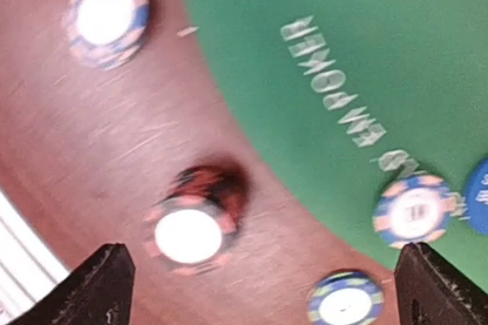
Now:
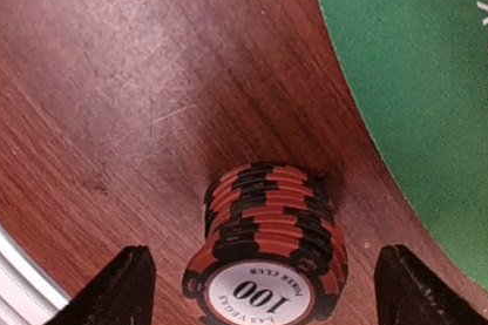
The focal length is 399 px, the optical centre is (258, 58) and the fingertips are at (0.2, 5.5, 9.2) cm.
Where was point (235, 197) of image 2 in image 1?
[177, 186]
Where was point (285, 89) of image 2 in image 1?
[202, 124]
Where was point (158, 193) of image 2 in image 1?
[137, 194]
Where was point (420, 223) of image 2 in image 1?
[303, 206]
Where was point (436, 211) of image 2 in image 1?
[313, 197]
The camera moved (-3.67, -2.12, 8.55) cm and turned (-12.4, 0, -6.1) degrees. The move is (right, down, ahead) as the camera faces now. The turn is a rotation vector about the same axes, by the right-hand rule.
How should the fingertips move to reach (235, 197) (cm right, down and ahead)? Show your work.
Same point in image 1: (177, 186)
Lens distortion: small
With the camera's turn undone = (177, 186) rotated by (12.4, 0, 6.1) degrees = (172, 87)
Disparity in y = 87 − 197 = -110 px
Pixels from centre = 87 − 58 = 29 px
Depth = (focal length × move down − pixels from centre × move ahead) / disparity = (399 × (-2.12) − 29 × 8.55) / (-110) = (-845.88 − 247.95) / (-110) = -1093.83 / (-110) = 9.9 cm
Right of the camera ≈ -0.6 cm
Down from the camera ≈ 3.6 cm
From the fingertips = (right, down, depth) − fingertips = (-0.6, 3.6, 9.9) − (0.2, 5.5, 9.2) = (-0.8, -1.9, 0.7) cm
Between the fingers? maybe
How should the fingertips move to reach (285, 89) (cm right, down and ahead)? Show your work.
Same point in image 1: (202, 124)
Lens distortion: small
With the camera's turn undone = (202, 124) rotated by (12.4, 0, 6.1) degrees = (201, 31)
Disparity in x = 201 − 285 = -84 px
Pixels from centre = 201 − 258 = -57 px
Depth = (focal length × move right − pixels from centre × move ahead) / disparity = (399 × (-3.67) − (-57) × 8.55) / (-84) = (-1464.33 − (-487.35)) / (-84) = -976.98 / (-84) = 11.6 cm
Right of the camera = (x − centre x) × depth / focal length = (285 − 258) × 11.6 / 399 = 0.8 cm
Down from the camera = (y − centre y) × depth / focal length = (89 − 58) × 11.6 / 399 = 0.9 cm
From the fingertips = (right, down, depth) − fingertips = (0.8, 0.9, 11.6) − (0.2, 5.5, 9.2) = (0.6, -4.6, 2.4) cm
Between the fingers? no
